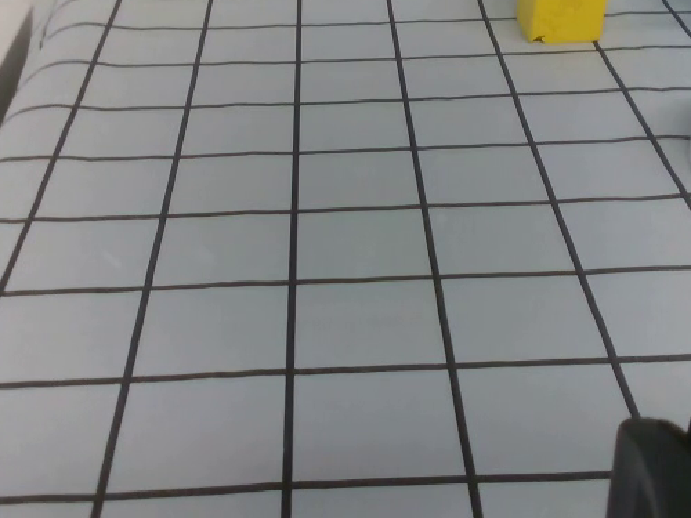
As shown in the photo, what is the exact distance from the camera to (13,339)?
27.5 cm

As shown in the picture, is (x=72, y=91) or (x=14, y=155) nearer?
(x=14, y=155)

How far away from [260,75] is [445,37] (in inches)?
4.03

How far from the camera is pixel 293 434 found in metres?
0.241

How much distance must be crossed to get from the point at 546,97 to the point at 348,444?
0.220 m

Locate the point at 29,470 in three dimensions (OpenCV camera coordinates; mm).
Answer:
(-87, 58, 234)

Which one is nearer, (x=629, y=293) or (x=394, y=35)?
(x=629, y=293)

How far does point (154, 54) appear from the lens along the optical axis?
43.5 centimetres

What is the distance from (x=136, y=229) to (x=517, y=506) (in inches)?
6.92

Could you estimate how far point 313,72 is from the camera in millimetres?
417

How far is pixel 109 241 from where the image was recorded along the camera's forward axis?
0.314 m

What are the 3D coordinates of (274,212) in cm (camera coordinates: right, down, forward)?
(-2.8, -1.8, 32.6)

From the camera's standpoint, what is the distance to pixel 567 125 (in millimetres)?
371

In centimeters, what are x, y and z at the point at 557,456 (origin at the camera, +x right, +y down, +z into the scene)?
(5.9, 5.5, 23.2)

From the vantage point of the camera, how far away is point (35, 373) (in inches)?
10.33

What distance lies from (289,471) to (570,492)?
0.075 m

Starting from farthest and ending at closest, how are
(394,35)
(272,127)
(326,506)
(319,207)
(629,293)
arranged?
1. (394,35)
2. (272,127)
3. (319,207)
4. (629,293)
5. (326,506)

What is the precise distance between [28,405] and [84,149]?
0.145 meters

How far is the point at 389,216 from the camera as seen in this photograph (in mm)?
322

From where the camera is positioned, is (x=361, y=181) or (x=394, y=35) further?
(x=394, y=35)

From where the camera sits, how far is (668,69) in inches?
16.09

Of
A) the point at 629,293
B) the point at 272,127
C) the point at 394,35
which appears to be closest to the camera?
the point at 629,293

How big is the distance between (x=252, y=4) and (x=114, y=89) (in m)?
0.116
